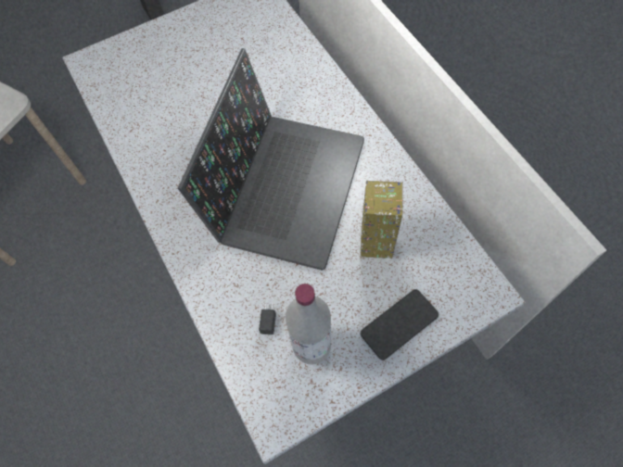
I want to know how far the bottle seen at <309, 325> is from the camera. I need it in m. Return JSON.
Answer:
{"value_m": 0.88}
What distance is point <139, 119> from the camera at, in m? Return JSON.
Answer:
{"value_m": 1.35}
What's the distance to the laptop seen at <269, 176> from the camera position, in m? Return JSON.
Answer:
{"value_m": 1.25}
Find the distance between the phone seen at <399, 324> and the camera. I need it in m. Return JSON.
Answer:
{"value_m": 1.09}
Depth-wise, point <437, 31> or point <329, 212>: which comes first? Return JSON.
Answer:
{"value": "point <329, 212>"}
farther from camera: point <75, 28> or the plug seen at <267, 321>? Return JSON.
Answer:
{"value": "point <75, 28>"}
Need depth of point <372, 239> from the camera. I need it in m. Return JSON.
Answer:
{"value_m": 1.09}
Measure the straight-line distance from the plug seen at <267, 321> to the laptop seen at <269, 176>. I need it in m. Return JSON.
Answer:
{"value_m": 0.34}
